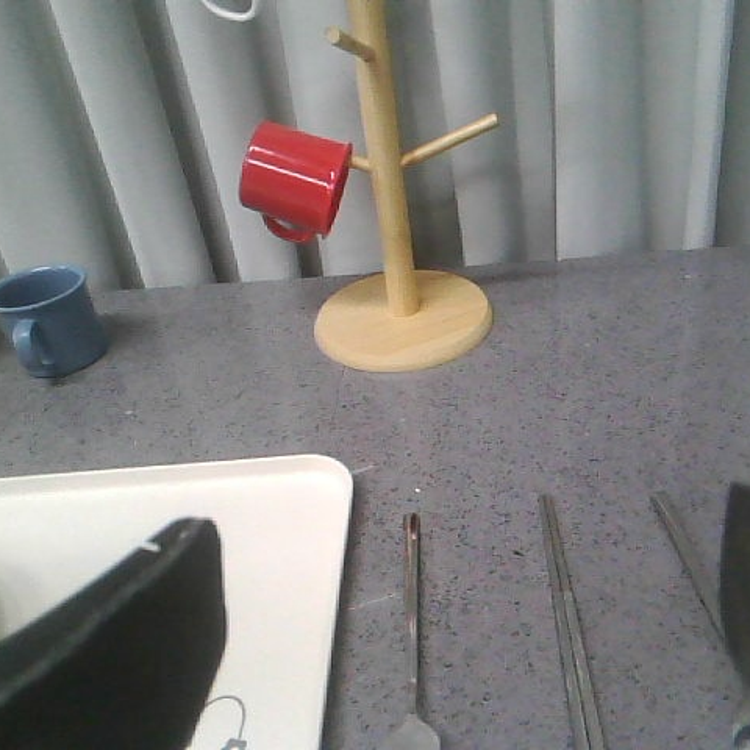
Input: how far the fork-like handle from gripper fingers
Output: 35.0cm.
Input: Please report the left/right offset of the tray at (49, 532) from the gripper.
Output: Left by 25.5cm.
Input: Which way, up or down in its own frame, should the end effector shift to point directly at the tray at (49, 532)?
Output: Down.
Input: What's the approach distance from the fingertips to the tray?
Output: 30.2cm.
